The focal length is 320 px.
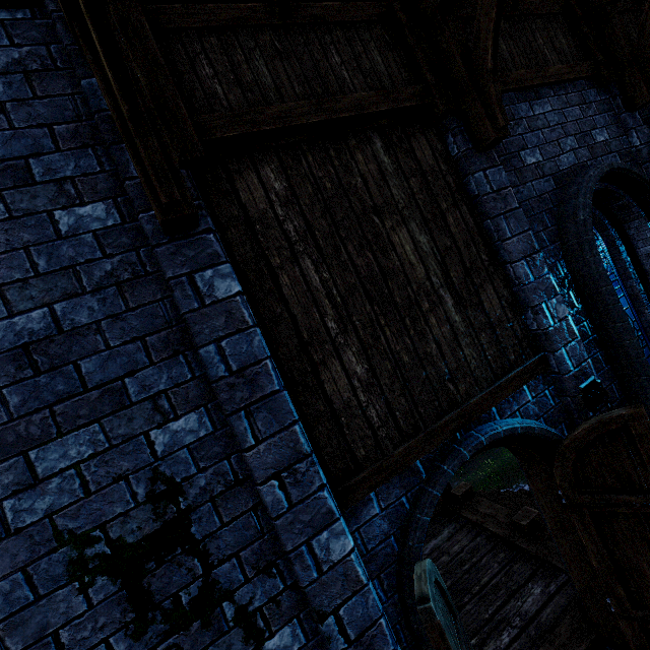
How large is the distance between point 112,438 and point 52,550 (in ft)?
2.04

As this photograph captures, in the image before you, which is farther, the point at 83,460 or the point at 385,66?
the point at 385,66

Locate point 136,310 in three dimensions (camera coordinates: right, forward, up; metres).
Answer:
(-1.22, 2.10, 0.10)

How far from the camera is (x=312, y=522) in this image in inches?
86.0

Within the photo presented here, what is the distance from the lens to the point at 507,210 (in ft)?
10.8

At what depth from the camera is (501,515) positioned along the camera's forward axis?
5637 mm

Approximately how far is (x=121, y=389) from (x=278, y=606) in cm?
172

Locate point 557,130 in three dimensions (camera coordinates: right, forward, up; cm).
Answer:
(278, 389, 233)

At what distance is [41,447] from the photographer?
72.1 inches

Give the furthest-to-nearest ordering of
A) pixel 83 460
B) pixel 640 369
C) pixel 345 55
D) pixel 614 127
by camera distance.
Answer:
pixel 614 127
pixel 640 369
pixel 345 55
pixel 83 460

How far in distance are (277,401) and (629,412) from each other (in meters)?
2.87

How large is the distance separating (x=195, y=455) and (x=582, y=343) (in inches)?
148

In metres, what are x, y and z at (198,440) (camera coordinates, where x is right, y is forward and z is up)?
(-0.82, 2.10, -0.74)

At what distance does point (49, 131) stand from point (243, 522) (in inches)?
111

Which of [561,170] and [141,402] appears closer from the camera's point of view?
[141,402]

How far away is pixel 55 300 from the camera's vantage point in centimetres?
196

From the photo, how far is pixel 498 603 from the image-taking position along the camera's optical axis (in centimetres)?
435

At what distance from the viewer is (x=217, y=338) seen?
2.17 m

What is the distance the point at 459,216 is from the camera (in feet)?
10.7

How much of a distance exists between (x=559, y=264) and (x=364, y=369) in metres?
2.59

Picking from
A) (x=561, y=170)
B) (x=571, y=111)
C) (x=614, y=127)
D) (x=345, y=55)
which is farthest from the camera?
(x=614, y=127)

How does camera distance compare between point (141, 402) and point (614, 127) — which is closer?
point (141, 402)

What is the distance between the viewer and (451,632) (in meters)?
2.19
